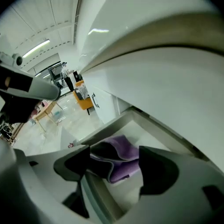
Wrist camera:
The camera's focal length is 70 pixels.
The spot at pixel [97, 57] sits 85mm from the camera.
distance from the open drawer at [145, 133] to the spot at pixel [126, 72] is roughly 197mm
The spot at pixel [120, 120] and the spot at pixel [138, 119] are 61mm apart.
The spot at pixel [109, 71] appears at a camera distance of 138mm.
